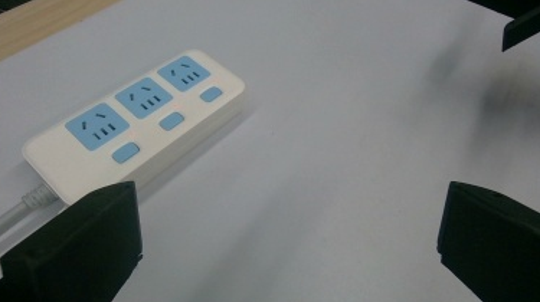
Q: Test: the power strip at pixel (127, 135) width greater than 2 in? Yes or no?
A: Yes.
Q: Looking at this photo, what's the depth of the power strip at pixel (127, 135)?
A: 23.0 cm.
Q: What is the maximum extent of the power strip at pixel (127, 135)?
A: 16.6 cm.
